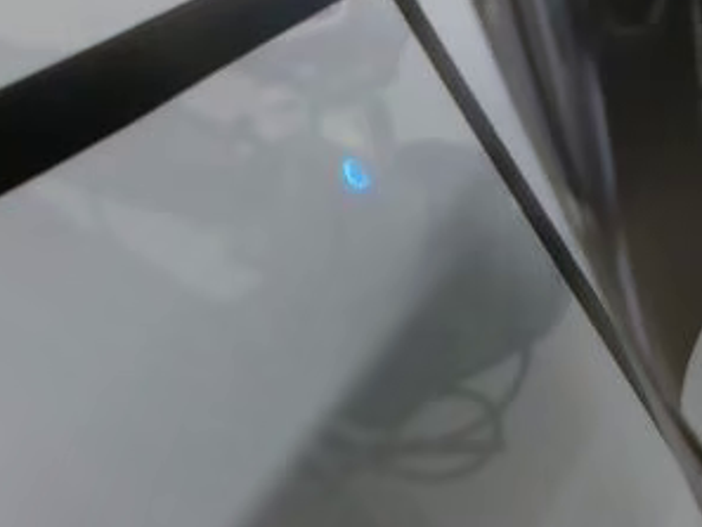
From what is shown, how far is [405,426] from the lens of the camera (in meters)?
0.369

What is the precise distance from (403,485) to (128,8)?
13.4 centimetres

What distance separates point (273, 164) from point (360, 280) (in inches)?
1.52

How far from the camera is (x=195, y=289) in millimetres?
323

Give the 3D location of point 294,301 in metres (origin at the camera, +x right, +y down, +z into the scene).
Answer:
(-0.014, 0.009, 0.353)

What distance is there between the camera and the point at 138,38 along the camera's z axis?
34.9 centimetres

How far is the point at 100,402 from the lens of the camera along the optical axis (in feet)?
0.932

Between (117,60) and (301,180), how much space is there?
0.206ft

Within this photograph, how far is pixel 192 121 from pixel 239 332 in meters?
0.055

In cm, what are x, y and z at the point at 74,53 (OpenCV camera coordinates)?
(-6.1, -4.6, 32.8)

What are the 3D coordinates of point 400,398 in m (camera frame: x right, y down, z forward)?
(0.013, 0.036, 0.374)

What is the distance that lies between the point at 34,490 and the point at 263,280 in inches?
3.92

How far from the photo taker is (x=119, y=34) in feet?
1.130

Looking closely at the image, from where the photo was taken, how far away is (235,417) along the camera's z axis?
1.035 ft

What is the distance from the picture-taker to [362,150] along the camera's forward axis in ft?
1.358

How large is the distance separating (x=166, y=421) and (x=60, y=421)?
0.096ft

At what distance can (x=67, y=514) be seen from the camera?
10.42 inches

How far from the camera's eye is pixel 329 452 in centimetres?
33.8
